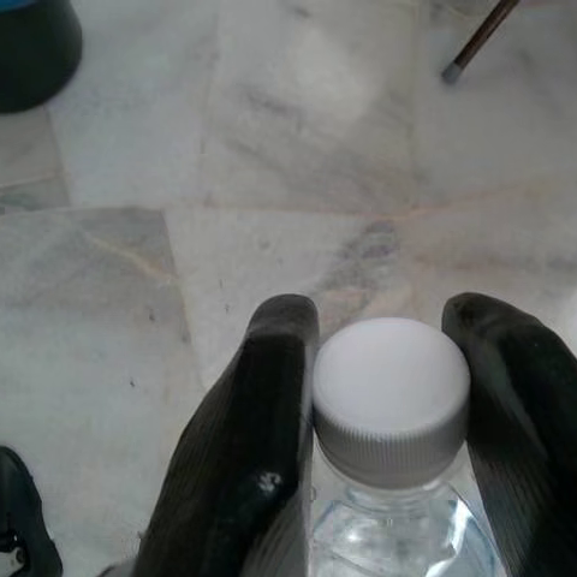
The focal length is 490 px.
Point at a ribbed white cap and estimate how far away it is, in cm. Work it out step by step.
Position in the image: (390, 375)
Edges: (391, 319), (391, 488)
Apparent size = 488 − 319 = 169 px
Real size ≈ 3.0 cm
Distance from the camera = focal length × real size ÷ apparent size = 490 × 3.0 ÷ 169 = 8.7 cm
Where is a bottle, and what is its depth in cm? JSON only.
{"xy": [381, 402], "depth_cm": 7.6}
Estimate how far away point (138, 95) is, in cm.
73.7
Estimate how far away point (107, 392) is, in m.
0.662
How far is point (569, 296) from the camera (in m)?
0.740
